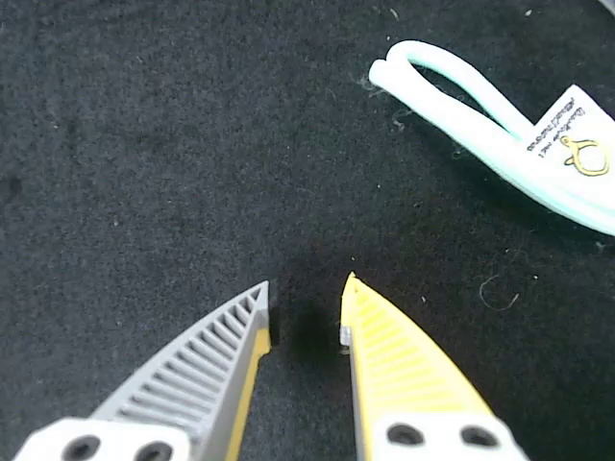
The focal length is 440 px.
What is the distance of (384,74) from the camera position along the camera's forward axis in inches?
5.41

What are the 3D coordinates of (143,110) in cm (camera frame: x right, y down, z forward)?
(-5.7, -4.2, 16.2)

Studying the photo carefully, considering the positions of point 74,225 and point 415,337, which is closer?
point 415,337

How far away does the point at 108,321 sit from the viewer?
0.15 meters

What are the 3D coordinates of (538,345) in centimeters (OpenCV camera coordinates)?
(7.8, 3.9, 14.3)

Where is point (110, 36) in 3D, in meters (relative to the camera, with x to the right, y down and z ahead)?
(-0.071, -0.071, 0.166)

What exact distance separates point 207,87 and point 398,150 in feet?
0.24

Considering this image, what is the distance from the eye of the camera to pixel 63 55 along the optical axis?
16.7cm

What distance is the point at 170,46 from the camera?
6.46 inches

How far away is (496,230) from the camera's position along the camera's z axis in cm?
14.8

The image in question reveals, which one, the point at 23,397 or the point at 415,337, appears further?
the point at 23,397

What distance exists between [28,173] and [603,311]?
8.09 inches

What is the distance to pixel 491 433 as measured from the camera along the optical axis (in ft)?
0.25

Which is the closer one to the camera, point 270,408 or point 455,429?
point 455,429

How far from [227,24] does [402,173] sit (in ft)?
0.28

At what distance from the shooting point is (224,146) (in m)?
0.16

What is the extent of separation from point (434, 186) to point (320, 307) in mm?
57

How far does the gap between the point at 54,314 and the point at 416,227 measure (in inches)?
5.12

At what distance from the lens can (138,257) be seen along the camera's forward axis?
155 mm

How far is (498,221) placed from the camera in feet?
0.48

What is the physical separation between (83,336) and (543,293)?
157 mm
